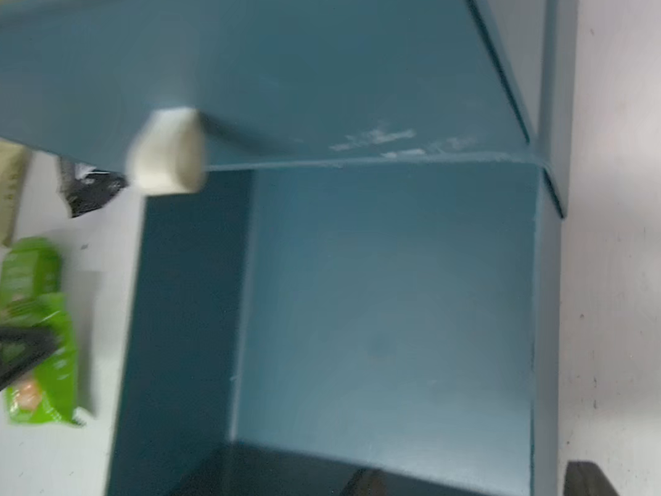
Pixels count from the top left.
more distant: the spot at [202, 39] or the spot at [574, 118]:
the spot at [574, 118]
range to the spot at [367, 68]:
0.069 m
range the spot at [435, 62] to the spot at [574, 118]:
0.146 m
distance from camera to the spot at [554, 487]:
0.146 m
farther from lens, the spot at [435, 62] or the spot at [63, 100]:
the spot at [63, 100]
3D dist the spot at [202, 39] to the spot at [63, 100]:
0.049 m
camera depth of the spot at [70, 325]:
0.326 m
line length the spot at [70, 325] to the spot at [554, 487]:
0.312 m
